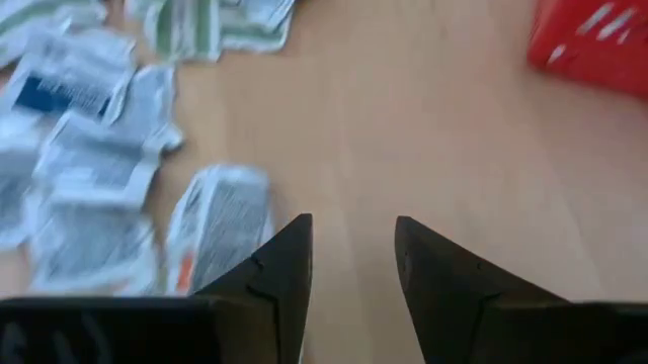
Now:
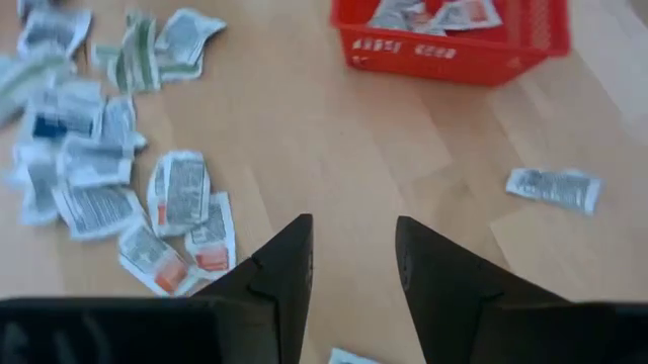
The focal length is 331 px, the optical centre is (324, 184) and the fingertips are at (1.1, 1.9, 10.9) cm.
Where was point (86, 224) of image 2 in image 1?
[63, 266]
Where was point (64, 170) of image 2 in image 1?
[46, 169]
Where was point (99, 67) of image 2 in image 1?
[135, 14]
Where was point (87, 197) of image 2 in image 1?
[73, 221]
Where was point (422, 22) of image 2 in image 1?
out of view
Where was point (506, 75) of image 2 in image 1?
out of view
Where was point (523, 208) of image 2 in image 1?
out of view
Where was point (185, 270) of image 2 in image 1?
out of view
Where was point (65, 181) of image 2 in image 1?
[45, 188]
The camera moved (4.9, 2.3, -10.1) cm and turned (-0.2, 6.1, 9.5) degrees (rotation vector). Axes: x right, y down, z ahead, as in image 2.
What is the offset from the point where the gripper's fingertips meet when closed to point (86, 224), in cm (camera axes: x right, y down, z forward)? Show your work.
In image 1: (63, 266)
Lens distortion: small
With the camera's turn undone = (63, 266) rotated by (0.2, -6.1, -9.5) degrees = (20, 321)
Shift in y = 321 - 224 = 97 px
Pixels from centre = 321 - 184 = 137 px
Depth = (focal length * move down - pixels from centre * move ahead) / shift = (331 * 2.3 - 137 * (-10.1)) / 97 = (761.3 - (-1383.7)) / 97 = 2145 / 97 = 22.1 cm
Right of the camera: about -16.1 cm
Down from the camera: about 2.8 cm
Offset = (right, down, depth) - fingertips = (-16.1, 2.8, 22.1) - (1.1, 1.9, 10.9) = (-17.2, 0.9, 11.2) cm
Between the fingers? no
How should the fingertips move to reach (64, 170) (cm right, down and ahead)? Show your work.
In image 1: (46, 169)
Lens distortion: small
With the camera's turn undone = (46, 169) rotated by (0.2, -6.1, -9.5) degrees = (-19, 220)
Shift in x = -19 - 64 = -83 px
Pixels from centre = -19 - 324 = -343 px
Depth = (focal length * move right - pixels from centre * move ahead) / shift = (331 * 4.9 - (-343) * (-10.1)) / (-83) = (1621.9 - 3464.3) / (-83) = -1842.4 / (-83) = 22.2 cm
Right of the camera: about -17.7 cm
Down from the camera: about -0.9 cm
Offset = (right, down, depth) - fingertips = (-17.7, -0.9, 22.2) - (1.1, 1.9, 10.9) = (-18.8, -2.8, 11.3) cm
Between the fingers? no
